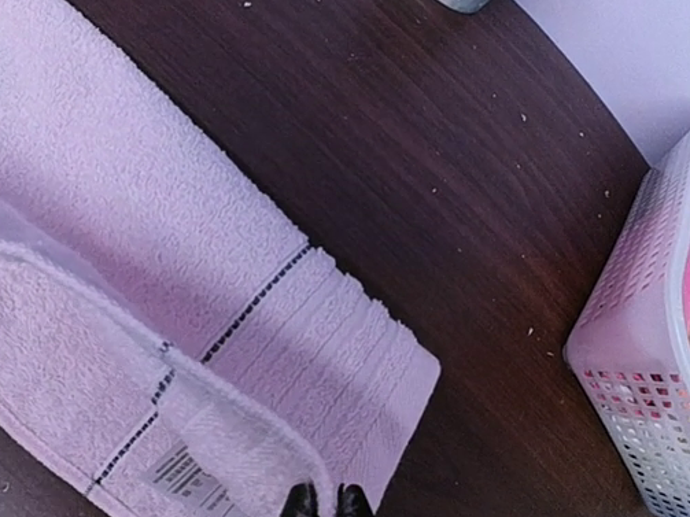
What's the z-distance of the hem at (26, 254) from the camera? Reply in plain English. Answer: I'd say 0.152 metres.
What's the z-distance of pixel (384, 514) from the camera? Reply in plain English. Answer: I'd estimate 0.197 metres.
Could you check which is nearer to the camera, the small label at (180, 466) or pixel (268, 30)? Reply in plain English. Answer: the small label at (180, 466)
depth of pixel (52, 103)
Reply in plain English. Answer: Close to 0.177 metres.
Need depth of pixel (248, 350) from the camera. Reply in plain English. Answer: Approximately 0.190 metres.
